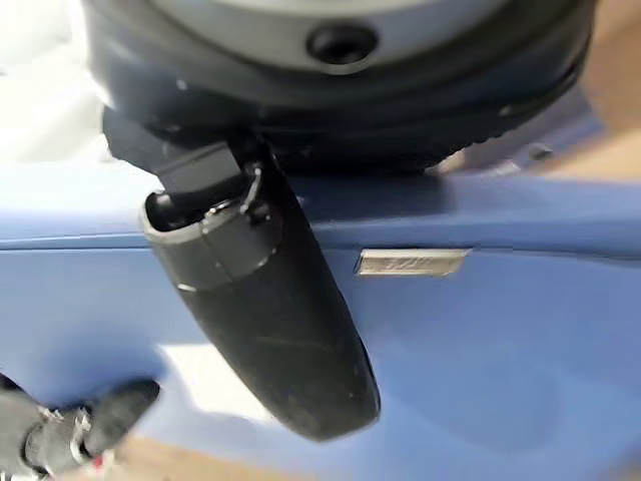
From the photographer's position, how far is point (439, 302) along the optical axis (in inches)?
3.77

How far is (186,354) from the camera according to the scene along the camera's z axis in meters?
0.136

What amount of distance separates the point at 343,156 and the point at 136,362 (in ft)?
0.476

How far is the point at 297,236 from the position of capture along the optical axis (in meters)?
0.063

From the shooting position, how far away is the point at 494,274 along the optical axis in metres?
0.087

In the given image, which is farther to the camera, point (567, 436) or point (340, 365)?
point (567, 436)

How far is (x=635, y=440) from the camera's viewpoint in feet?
0.418

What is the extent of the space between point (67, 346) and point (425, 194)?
0.175m

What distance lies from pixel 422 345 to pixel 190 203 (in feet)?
0.299

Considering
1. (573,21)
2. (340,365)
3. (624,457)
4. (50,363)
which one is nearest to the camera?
(573,21)

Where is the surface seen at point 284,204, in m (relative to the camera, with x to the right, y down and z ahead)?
(-0.007, -0.010, 0.062)

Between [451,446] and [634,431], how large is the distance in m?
0.077

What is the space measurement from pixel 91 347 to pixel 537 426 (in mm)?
210

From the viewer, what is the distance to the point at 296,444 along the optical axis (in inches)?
7.27

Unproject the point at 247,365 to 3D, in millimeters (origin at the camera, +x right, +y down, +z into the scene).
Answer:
(-17, 26, 69)

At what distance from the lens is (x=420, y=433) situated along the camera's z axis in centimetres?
15.2

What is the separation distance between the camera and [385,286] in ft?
0.306

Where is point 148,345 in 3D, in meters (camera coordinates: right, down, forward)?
(-0.077, 0.042, 0.136)

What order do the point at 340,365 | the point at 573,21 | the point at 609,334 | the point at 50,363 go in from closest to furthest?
1. the point at 573,21
2. the point at 340,365
3. the point at 609,334
4. the point at 50,363

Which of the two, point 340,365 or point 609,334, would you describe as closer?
point 340,365

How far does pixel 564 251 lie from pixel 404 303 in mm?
46

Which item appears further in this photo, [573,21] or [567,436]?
[567,436]

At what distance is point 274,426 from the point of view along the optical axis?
175mm
